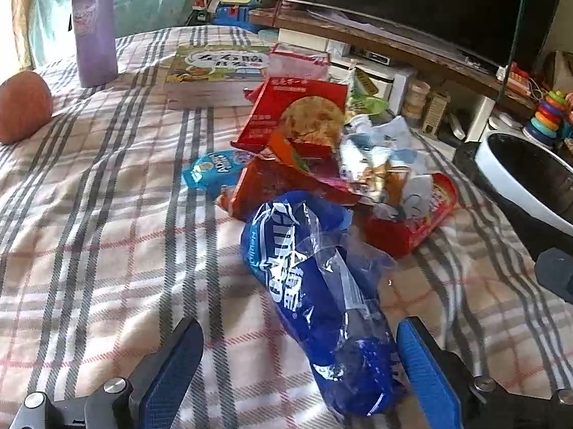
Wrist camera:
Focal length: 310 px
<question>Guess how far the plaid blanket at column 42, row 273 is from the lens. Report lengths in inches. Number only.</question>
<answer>5.7</answer>
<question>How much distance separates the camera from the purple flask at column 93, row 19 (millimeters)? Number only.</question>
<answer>259</answer>
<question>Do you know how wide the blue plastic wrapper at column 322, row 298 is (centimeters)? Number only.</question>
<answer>4.1</answer>
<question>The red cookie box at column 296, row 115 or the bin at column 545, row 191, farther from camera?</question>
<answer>bin</answer>
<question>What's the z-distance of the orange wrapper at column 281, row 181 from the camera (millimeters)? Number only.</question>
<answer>167</answer>
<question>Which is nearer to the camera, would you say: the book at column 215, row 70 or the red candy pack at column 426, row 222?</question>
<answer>red candy pack</answer>
